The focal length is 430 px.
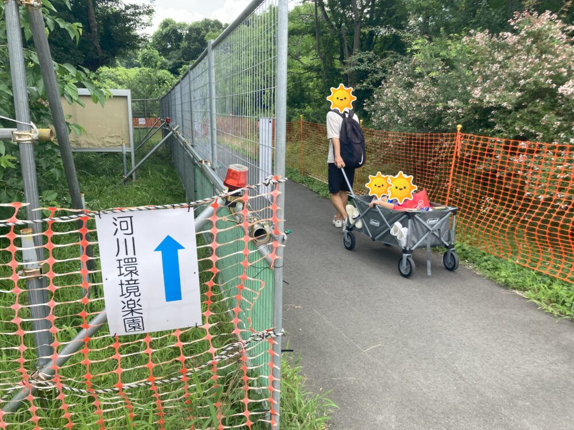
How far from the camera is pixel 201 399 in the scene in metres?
2.44

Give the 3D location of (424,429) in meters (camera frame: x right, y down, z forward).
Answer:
(0.81, 1.26, 2.51)

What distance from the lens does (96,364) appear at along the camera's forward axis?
2.77 m

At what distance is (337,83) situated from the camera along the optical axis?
18031mm

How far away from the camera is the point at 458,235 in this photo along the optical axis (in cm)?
589

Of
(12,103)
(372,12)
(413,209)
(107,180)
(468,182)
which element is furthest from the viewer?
(372,12)

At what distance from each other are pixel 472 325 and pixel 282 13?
3.06m

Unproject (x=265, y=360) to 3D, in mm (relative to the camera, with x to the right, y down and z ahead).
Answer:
(-127, 855, 2508)

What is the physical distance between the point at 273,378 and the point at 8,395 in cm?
155

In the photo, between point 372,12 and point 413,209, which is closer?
point 413,209

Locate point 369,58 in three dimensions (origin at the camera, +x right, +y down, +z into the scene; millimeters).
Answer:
(2917, -5500, 15000)

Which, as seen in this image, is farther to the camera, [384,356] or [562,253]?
[562,253]

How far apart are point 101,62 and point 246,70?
1733 cm

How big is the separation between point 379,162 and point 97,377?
780cm

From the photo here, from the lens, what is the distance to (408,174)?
8398 millimetres

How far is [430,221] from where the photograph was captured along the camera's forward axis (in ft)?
14.9

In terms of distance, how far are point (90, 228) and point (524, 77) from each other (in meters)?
6.32

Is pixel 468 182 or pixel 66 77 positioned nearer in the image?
pixel 66 77

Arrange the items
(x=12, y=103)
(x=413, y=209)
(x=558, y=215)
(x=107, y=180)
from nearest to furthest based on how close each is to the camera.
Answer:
(x=12, y=103), (x=413, y=209), (x=558, y=215), (x=107, y=180)

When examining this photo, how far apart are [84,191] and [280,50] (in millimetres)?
6662

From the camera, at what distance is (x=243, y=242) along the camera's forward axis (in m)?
2.79

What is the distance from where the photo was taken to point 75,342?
2.18 meters

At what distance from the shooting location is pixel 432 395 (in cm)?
279
